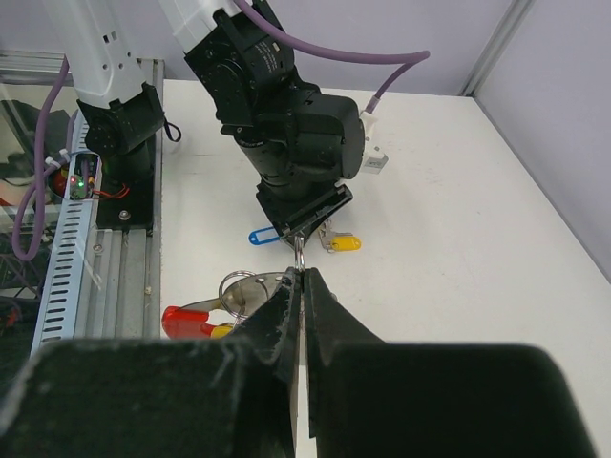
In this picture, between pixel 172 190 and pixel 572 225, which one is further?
pixel 572 225

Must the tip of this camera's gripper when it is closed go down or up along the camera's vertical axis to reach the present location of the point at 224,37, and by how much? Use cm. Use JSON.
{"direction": "up", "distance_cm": 16.3}

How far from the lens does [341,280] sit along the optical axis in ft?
1.675

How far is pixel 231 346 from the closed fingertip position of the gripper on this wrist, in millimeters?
116

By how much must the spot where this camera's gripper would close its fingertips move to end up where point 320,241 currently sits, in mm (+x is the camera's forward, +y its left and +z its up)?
(393, -21, 3)

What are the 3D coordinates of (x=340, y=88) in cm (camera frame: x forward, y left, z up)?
(85.2, -7.7, 33.0)

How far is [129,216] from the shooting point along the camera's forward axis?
49.4cm

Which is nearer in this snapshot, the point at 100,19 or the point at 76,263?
the point at 100,19

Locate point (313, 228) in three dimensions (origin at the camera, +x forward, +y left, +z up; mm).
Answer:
(477, -9, 4)

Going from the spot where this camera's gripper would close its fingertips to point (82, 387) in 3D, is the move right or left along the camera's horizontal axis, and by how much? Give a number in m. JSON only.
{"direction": "left", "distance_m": 0.018}

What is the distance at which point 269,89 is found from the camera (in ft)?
1.010

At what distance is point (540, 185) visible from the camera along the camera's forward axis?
0.756 meters

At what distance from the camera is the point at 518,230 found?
644 millimetres

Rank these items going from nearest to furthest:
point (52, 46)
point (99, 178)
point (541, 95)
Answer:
1. point (99, 178)
2. point (52, 46)
3. point (541, 95)

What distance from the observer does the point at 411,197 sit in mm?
636

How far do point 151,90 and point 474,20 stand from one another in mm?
707

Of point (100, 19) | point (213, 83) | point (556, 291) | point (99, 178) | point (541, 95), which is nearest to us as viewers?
point (213, 83)

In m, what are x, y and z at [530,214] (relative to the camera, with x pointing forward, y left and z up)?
(0.675, -0.409, 0.032)

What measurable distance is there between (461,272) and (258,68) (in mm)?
429

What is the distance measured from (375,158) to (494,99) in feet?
1.980

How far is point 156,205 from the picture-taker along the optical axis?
520 mm

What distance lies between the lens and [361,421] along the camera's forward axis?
0.099 ft

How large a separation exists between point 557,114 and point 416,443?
87.2 cm

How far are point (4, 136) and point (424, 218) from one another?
86.1cm

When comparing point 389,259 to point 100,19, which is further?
point 389,259

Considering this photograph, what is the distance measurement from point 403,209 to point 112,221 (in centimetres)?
43.7

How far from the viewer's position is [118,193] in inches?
20.07
